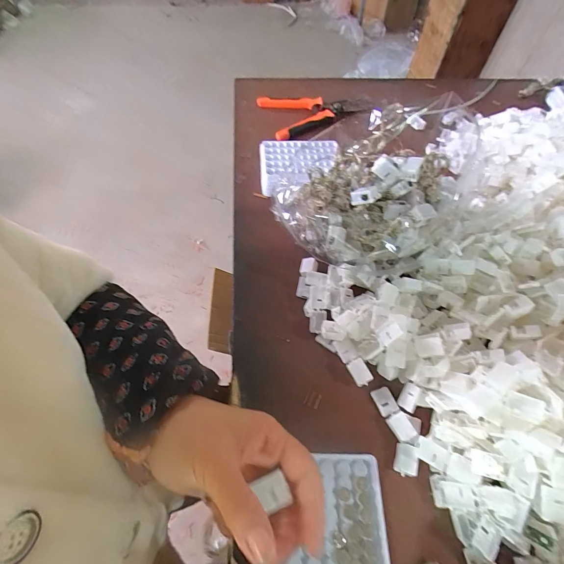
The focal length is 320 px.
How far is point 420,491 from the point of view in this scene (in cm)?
30.3

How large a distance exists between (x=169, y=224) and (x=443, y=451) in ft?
4.410

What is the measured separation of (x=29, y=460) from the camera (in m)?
0.188

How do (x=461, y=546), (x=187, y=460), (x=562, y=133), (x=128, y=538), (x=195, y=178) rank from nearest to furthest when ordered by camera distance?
(x=187, y=460), (x=128, y=538), (x=461, y=546), (x=562, y=133), (x=195, y=178)

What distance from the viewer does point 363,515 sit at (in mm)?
287

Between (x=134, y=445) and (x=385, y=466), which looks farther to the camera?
(x=385, y=466)

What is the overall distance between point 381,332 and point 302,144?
340 millimetres

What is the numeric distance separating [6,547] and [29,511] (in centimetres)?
1.7

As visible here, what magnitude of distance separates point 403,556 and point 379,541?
25 millimetres

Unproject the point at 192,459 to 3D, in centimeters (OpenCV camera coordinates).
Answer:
(-5.5, 11.1, 20.0)

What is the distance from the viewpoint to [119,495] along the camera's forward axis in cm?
23.8

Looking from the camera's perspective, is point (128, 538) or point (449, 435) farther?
point (449, 435)

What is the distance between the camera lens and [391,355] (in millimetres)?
339

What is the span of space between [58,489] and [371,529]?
24.6 cm

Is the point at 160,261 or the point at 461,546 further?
the point at 160,261

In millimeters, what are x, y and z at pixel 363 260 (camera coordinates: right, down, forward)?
(99, -26, 388)

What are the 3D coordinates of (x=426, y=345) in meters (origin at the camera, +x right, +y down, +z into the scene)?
(0.147, 0.064, 0.326)

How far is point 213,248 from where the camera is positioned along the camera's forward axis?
135.4 cm

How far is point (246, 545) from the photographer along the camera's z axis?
17.6 centimetres

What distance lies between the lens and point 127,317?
299mm

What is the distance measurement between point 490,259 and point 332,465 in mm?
300

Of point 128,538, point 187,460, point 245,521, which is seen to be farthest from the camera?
point 128,538

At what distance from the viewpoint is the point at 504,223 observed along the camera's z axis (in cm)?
41.5
